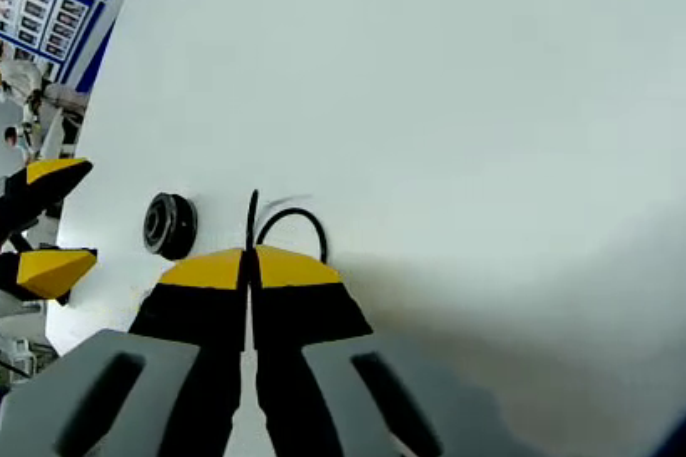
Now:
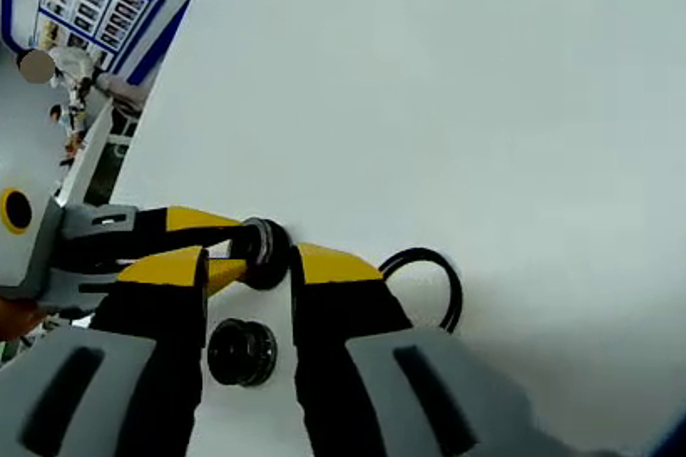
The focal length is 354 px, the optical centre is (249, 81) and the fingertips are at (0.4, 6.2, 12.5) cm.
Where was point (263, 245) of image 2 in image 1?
[168, 217]
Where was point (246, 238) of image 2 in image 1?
[156, 213]
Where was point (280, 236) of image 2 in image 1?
[184, 209]
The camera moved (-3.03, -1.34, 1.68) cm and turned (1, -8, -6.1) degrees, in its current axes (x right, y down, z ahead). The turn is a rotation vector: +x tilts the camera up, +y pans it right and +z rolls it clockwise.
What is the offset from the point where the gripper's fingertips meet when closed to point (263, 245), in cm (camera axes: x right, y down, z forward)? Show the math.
Match in image 1: (168, 217)
Lens distortion: too large to triangulate
Estimated depth ≈ 18.2 cm
Right of the camera ≈ 0.8 cm
Down from the camera ≈ 9.2 cm
From the fingertips = (right, down, depth) - fingertips = (0.8, 9.2, 18.2) - (0.4, 6.2, 12.5) = (0.4, 3.0, 5.7) cm
Between the fingers? no
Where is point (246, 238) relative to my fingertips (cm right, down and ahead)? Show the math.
Match in image 1: (156, 213)
Lens distortion: too large to triangulate
Estimated depth ≈ 19.3 cm
Right of the camera ≈ -0.2 cm
Down from the camera ≈ 9.2 cm
From the fingertips = (right, down, depth) - fingertips = (-0.2, 9.2, 19.3) - (0.4, 6.2, 12.5) = (-0.6, 3.0, 6.8) cm
Between the fingers? no
